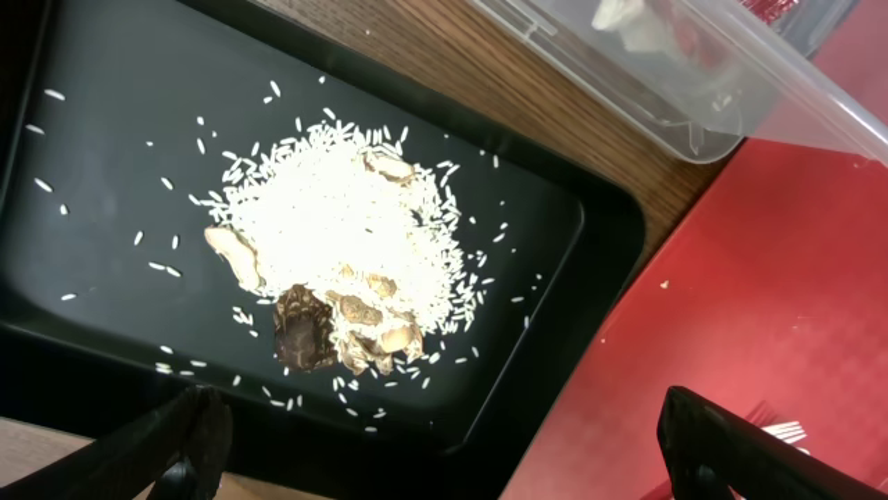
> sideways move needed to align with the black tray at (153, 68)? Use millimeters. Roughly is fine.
left: 120
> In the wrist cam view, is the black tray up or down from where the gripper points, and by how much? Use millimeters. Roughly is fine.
up: 59
